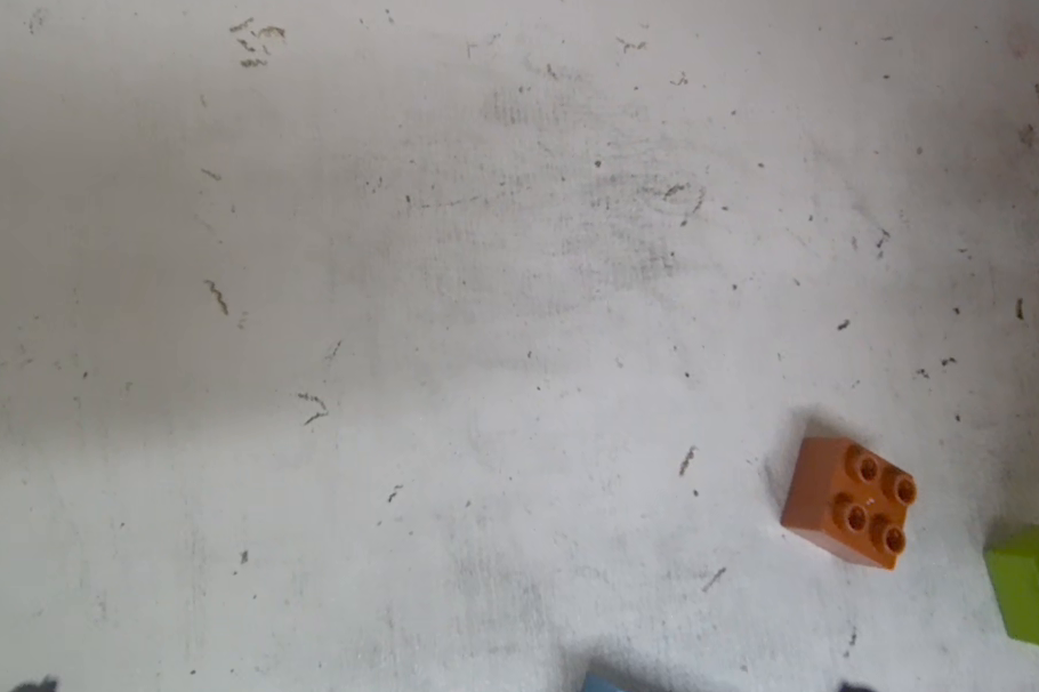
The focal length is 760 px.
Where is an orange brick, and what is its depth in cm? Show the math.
Location: (848, 503)
Edges: (837, 555), (864, 449)
Size in pixels = √((864 − 837)² + (555 − 449)²) = 109 px
Real size ≈ 3.4 cm
Distance = focal length × real size ÷ size in pixels = 760 × 3.4 ÷ 109 = 23.7 cm
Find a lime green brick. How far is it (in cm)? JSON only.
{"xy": [1031, 564], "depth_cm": 27.5}
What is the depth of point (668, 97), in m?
0.283
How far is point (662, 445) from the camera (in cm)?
25.9
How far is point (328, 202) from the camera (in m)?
0.240
